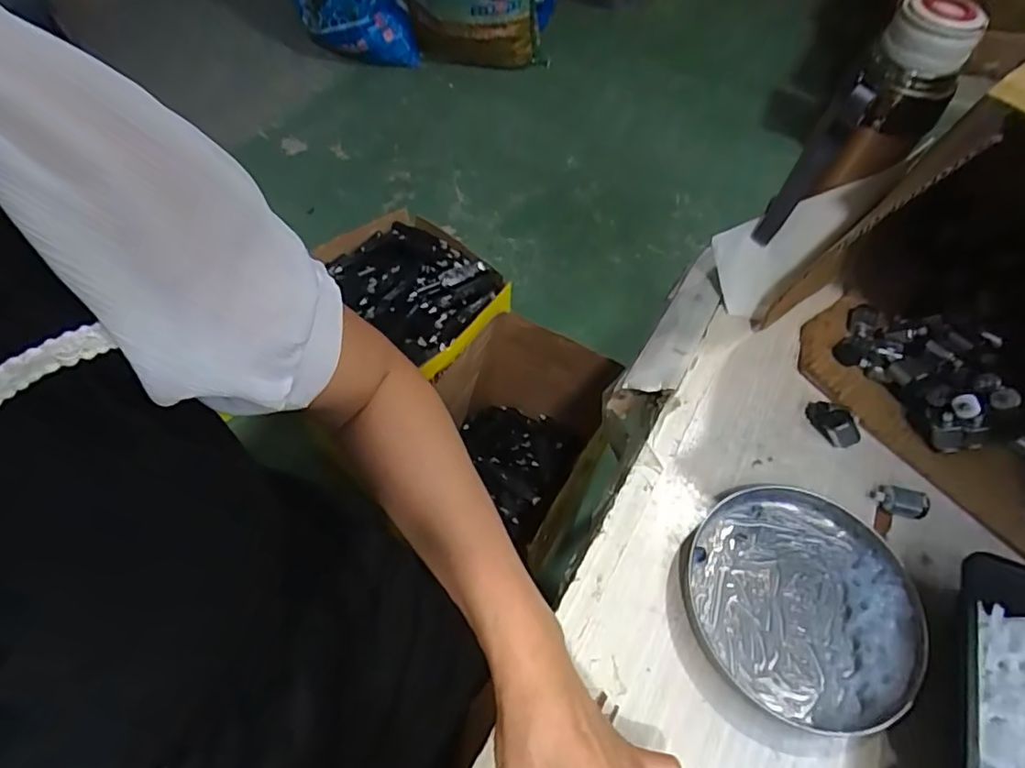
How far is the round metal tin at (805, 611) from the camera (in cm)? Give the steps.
Edges: (803, 490), (805, 730)
Real span ~ 15.4 cm
Span in the image = sqrt((805 - 803)**2 + (730 - 490)**2) = 240 px
Focal length ~ 580 px
Depth = focal length * real span / span in the image = 580 * 15.4 / 240 = 37.2 cm
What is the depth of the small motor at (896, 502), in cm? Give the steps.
Edges: (869, 494), (930, 507)
Real span ~ 4.4 cm
Span in the image = sqrt((930 - 869)**2 + (507 - 494)**2) = 62 px
Depth = focal length * real span / span in the image = 580 * 4.4 / 62 = 41.2 cm
